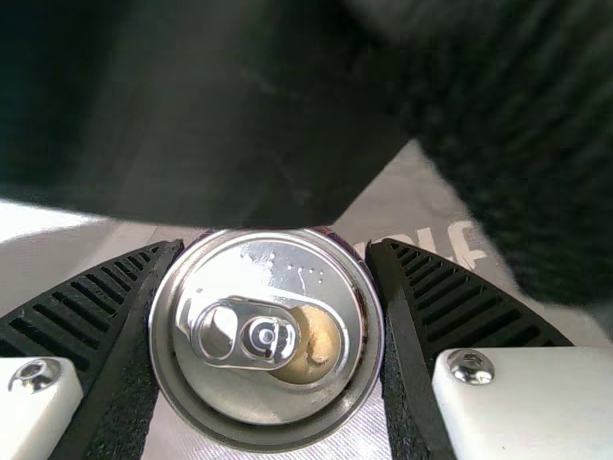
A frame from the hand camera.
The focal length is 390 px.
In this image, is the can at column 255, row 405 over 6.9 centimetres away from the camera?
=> yes
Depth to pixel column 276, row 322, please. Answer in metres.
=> 0.088
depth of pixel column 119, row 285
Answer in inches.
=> 3.7
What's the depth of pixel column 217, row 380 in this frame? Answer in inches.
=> 3.7
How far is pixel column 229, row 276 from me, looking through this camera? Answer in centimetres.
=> 9.5
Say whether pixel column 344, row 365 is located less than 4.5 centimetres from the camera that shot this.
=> no
